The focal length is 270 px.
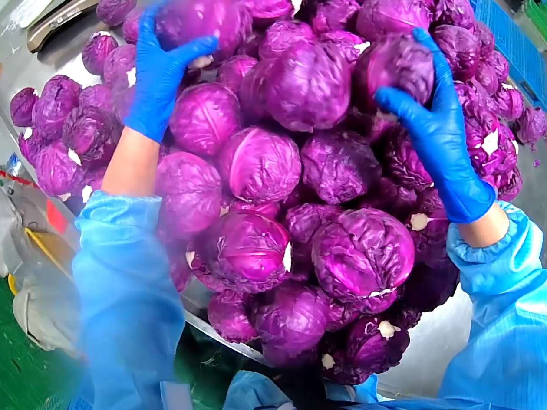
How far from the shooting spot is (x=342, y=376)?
40.1cm

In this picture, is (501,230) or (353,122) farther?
(353,122)

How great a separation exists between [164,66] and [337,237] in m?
0.269

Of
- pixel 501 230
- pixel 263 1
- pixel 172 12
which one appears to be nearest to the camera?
pixel 501 230

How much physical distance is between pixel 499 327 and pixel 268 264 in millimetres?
289

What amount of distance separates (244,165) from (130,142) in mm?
144

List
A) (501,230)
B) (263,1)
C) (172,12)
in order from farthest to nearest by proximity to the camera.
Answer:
(263,1) → (172,12) → (501,230)

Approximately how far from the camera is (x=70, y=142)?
337 millimetres

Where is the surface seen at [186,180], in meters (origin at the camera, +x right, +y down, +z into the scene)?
(-0.113, -0.030, 0.331)

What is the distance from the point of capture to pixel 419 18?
0.896 ft

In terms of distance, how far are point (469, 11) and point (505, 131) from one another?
276 mm

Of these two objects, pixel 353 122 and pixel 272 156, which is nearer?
pixel 272 156

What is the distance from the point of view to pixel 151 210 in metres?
0.279

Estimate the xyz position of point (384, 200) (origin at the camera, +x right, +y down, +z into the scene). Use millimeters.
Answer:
(162, -5, 367)

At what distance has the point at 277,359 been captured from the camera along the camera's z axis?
42.2 centimetres

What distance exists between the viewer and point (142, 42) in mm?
243

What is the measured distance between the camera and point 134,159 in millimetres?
265

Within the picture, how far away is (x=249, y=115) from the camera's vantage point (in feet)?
1.235

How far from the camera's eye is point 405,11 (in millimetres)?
266

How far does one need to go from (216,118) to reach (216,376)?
92.5 cm

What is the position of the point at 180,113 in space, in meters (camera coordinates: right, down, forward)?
(-0.127, -0.122, 0.331)

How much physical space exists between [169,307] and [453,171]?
0.340m

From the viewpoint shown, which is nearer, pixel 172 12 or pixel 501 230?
pixel 501 230
